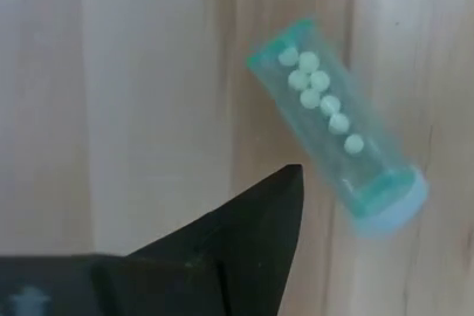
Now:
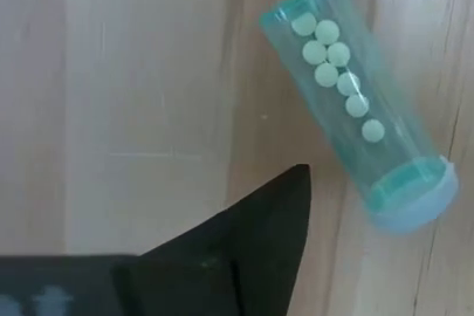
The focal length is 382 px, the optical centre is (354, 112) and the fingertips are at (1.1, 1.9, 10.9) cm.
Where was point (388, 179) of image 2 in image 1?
[367, 188]
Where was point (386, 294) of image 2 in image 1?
[378, 289]
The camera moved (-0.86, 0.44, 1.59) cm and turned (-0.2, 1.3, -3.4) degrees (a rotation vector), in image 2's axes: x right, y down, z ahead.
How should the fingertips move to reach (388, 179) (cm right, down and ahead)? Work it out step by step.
Same point in image 1: (367, 188)
Lens distortion: small
Corrected for the turn = (367, 188) rotated by (0.2, -1.3, 3.4) degrees = (354, 187)
Parallax in x = 354 - 388 = -34 px
Pixels from centre = 354 - 354 = 0 px
Depth = (focal length * move right - pixels from centre * move ahead) / parallax = (382 * (-0.86) - 0 * 1.59) / (-34) = (-328.52 - 0) / (-34) = -328.52 / (-34) = 9.7 cm
Right of the camera = (x - centre x) * depth / focal length = (388 - 354) * 9.7 / 382 = 0.9 cm
Down from the camera = (y - centre y) * depth / focal length = (179 - 112) * 9.7 / 382 = 1.7 cm
Offset = (right, down, depth) - fingertips = (0.9, 1.7, 9.7) - (1.1, 1.9, 10.9) = (-0.2, -0.2, -1.2) cm
Would closing now pinch that exact spot? yes
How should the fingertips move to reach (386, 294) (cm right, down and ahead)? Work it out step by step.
Same point in image 1: (378, 289)
Lens distortion: small
Corrected for the turn = (378, 289) rotated by (0.2, -1.3, 3.4) degrees = (359, 288)
Parallax in x = 359 - 386 = -27 px
Pixels from centre = 359 - 354 = 5 px
Depth = (focal length * move right - pixels from centre * move ahead) / parallax = (382 * (-0.86) - 5 * 1.59) / (-27) = (-328.52 - 7.95) / (-27) = -336.47 / (-27) = 12.5 cm
Right of the camera = (x - centre x) * depth / focal length = (386 - 354) * 12.5 / 382 = 1.0 cm
Down from the camera = (y - centre y) * depth / focal length = (294 - 112) * 12.5 / 382 = 6.0 cm
Offset = (right, down, depth) - fingertips = (1.0, 6.0, 12.5) - (1.1, 1.9, 10.9) = (-0.1, 4.1, 1.6) cm
Would closing now pinch that exact spot? no
